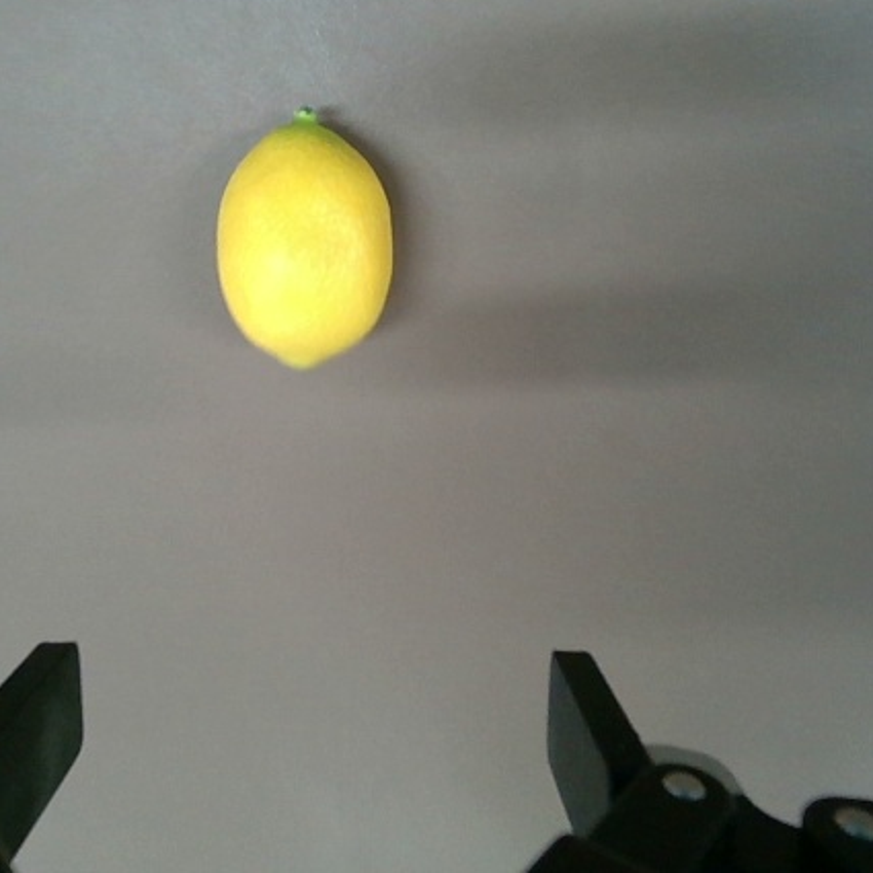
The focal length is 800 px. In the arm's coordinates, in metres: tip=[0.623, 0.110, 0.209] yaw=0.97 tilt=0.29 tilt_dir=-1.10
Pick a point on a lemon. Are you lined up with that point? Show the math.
Lemon: at (302, 214)
Going straight down, the gripper lands at: (404, 378)
Gap right in the image ~ -0.032 m
Gap up in the image ~ 0.078 m
Image right, in the arm's axes = (cos(yaw), sin(yaw)) = (cos(0.97), sin(0.97)) = (0.565, 0.825)
Image up, in the arm's axes = (-sin(yaw), cos(yaw)) = (-0.825, 0.565)
Move = gap right * image right + gap up * image up = -0.032 * (0.565, 0.825) + 0.078 * (-0.825, 0.565) = (-0.082, 0.018) m
Goal = tip + move = (0.623, 0.110) + (-0.082, 0.018) = (0.541, 0.128) m
Distance to move = sqrt((-0.082)**2 + 0.018**2) = 0.084 m
Lined up (within 0.02 m)? 0.084 >= 0.02, so no
